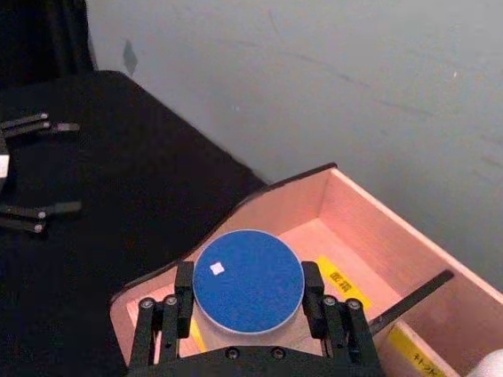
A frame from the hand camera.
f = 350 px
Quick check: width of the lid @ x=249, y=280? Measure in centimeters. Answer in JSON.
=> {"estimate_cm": 4.6}
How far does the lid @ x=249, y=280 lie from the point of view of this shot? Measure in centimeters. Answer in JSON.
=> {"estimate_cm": 14.5}
